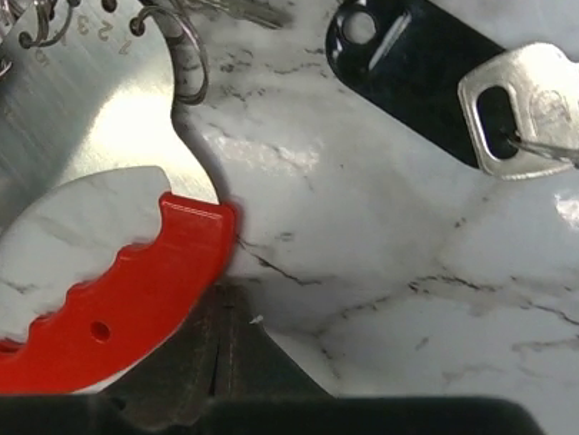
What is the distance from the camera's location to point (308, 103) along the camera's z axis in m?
0.126

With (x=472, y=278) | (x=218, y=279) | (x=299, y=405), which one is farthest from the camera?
(x=218, y=279)

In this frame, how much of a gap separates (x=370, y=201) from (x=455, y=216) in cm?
1.9

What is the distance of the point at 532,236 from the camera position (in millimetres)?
123

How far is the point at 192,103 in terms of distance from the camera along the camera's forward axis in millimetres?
133

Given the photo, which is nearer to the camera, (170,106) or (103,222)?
(170,106)

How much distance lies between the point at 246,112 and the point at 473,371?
83 mm

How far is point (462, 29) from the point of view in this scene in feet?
0.362

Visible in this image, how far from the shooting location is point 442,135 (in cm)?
11.8

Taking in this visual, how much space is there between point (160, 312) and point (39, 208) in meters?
0.048

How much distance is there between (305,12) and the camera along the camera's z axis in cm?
11.9

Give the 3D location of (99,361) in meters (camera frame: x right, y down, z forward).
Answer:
(-0.058, 0.044, 0.167)

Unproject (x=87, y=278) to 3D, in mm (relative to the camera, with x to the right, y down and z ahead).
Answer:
(-61, 18, 165)

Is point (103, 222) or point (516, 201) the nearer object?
point (516, 201)

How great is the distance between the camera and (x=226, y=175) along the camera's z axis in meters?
0.139

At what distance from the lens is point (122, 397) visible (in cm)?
7.6

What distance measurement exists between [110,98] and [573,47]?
10.1cm

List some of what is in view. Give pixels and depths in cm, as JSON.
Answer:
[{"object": "red grip", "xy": [110, 294], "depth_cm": 15.6}, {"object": "black oval fob", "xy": [411, 57], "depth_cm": 11.4}, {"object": "keys", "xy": [225, 3], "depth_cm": 12.3}, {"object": "single silver key", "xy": [519, 115], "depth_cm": 11.2}]
